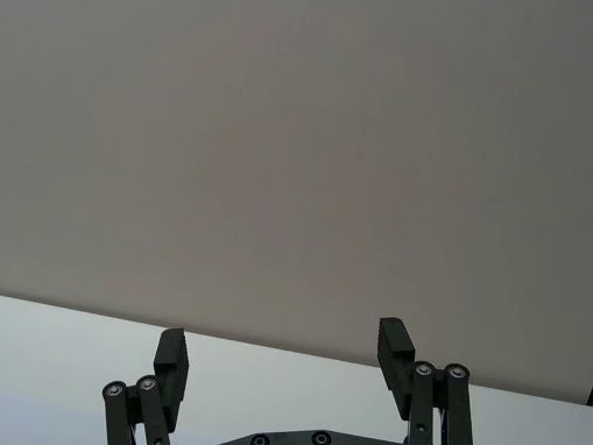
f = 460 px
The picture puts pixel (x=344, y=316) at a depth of 418 millimetres.
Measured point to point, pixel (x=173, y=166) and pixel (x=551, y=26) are 299 millimetres apart.
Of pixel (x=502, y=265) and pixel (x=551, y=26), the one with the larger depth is pixel (x=502, y=265).
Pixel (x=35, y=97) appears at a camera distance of 409 millimetres.
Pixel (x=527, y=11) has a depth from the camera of 296 millimetres.
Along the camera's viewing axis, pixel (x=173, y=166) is 401 millimetres out.
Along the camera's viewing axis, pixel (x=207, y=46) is 352 millimetres out.
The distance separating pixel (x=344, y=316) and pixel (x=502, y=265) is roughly 139 millimetres.
